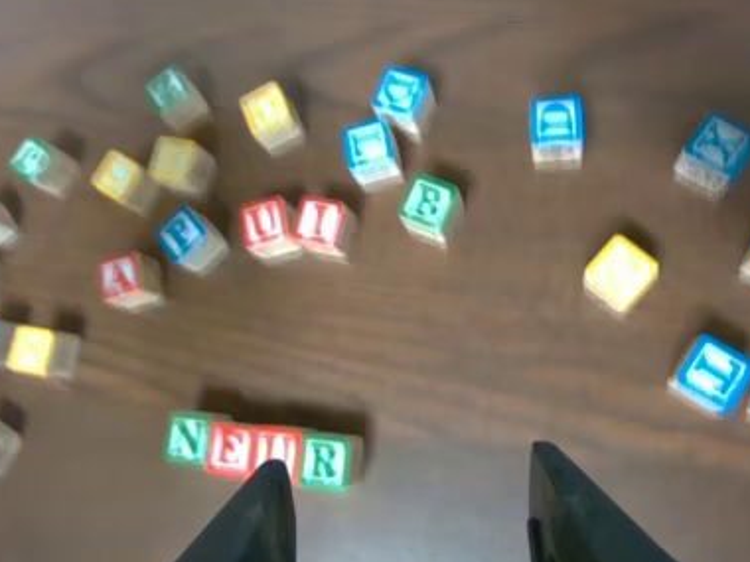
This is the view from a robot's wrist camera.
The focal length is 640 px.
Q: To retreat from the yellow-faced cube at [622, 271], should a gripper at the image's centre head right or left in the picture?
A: left
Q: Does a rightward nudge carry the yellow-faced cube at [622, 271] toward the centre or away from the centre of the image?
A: away from the centre
